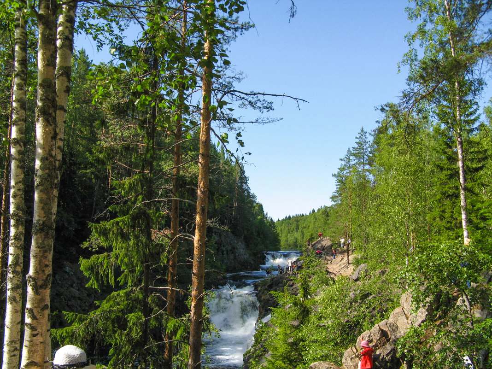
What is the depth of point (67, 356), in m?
3.711
